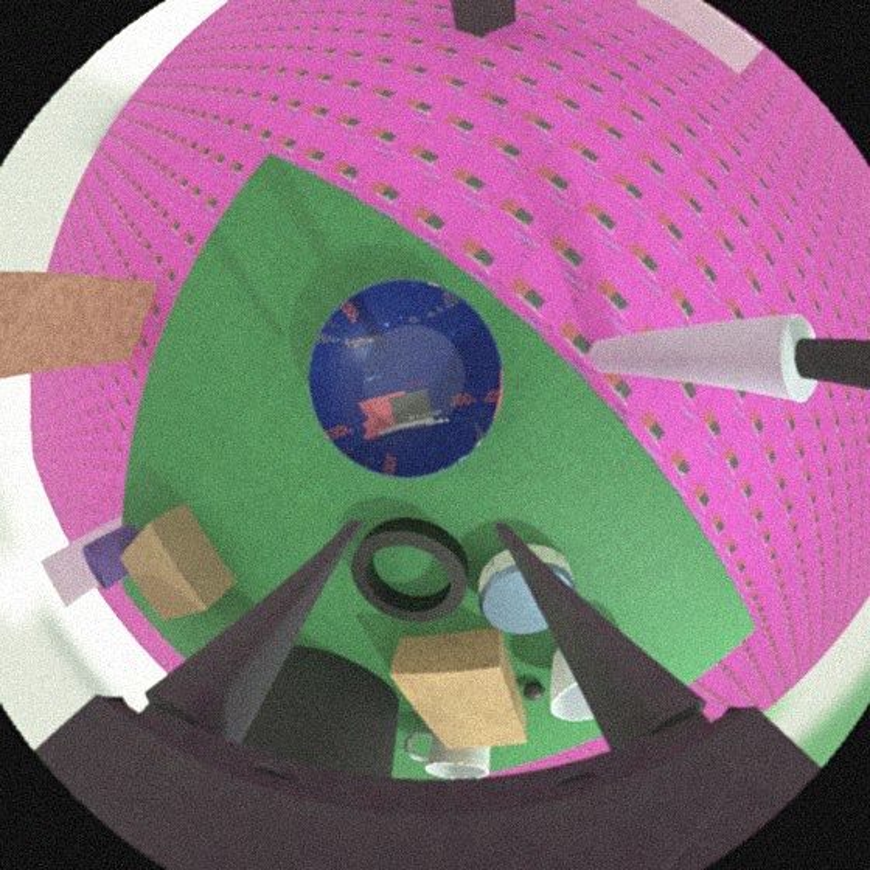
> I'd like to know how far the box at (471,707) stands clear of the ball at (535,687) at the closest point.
0.7 centimetres
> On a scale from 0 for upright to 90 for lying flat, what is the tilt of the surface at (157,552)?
88 degrees
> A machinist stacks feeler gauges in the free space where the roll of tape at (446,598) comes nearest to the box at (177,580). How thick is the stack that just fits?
20.1 centimetres
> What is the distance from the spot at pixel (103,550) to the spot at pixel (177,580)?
21.8 centimetres
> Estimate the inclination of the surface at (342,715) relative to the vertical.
7 degrees
